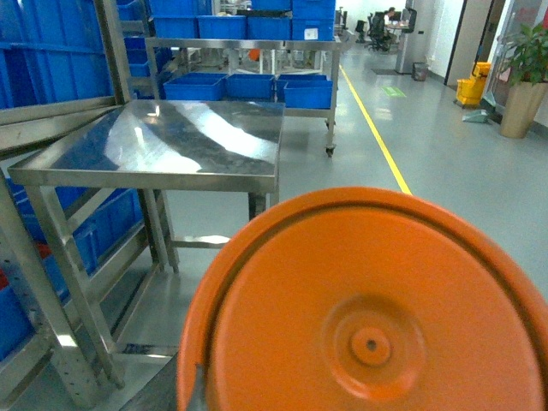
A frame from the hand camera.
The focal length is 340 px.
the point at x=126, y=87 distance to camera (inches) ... 46.2
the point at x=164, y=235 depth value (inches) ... 58.4
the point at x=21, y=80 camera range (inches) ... 34.7
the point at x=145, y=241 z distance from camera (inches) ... 59.1
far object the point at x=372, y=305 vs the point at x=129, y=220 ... point at x=129, y=220
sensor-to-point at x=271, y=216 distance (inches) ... 3.8
